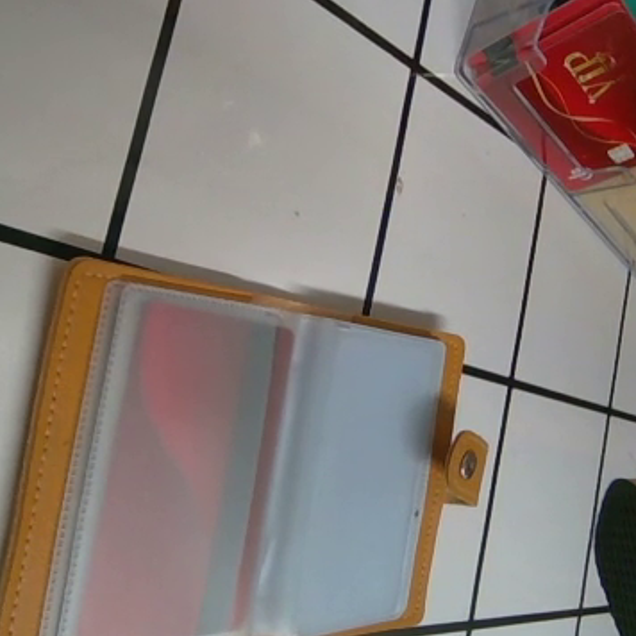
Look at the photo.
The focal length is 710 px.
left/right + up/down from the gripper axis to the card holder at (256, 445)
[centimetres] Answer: right: 0.1, down: 6.3
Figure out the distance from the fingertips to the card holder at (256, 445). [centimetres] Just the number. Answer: 10.5
